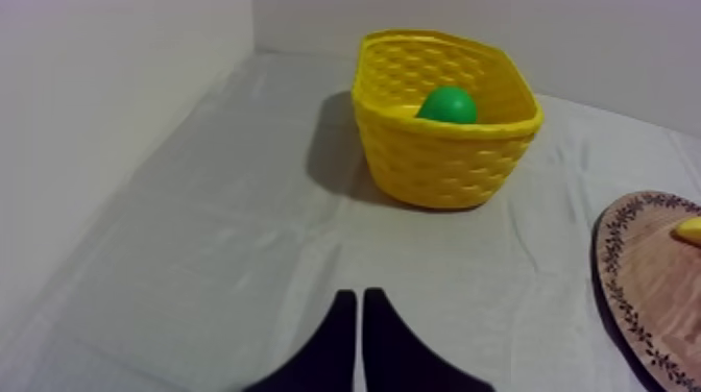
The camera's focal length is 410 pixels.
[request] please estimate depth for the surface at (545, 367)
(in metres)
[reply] Looks like 0.283 meters.
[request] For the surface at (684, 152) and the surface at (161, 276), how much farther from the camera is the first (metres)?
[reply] The surface at (684, 152) is 0.174 meters farther back.
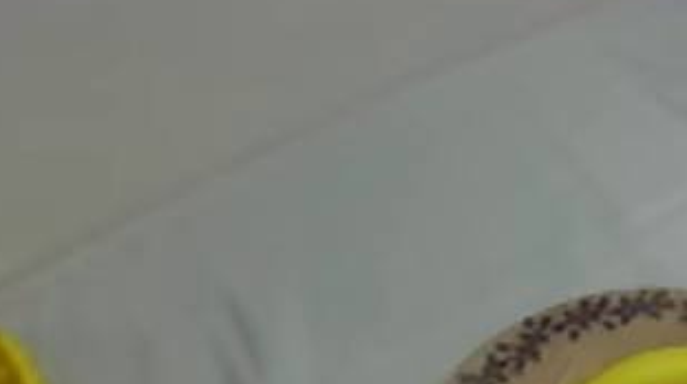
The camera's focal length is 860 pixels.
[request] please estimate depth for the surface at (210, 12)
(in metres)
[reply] Looks like 0.605 meters.
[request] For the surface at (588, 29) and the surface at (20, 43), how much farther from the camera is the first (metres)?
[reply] The surface at (588, 29) is 0.142 meters farther back.
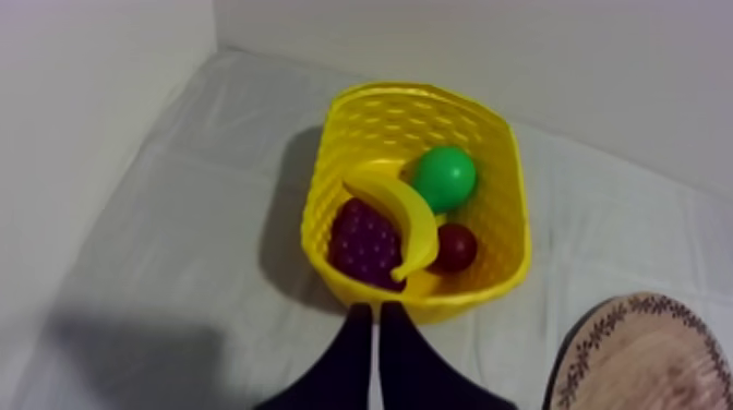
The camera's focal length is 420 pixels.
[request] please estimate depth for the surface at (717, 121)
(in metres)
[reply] Looks like 0.507 meters.
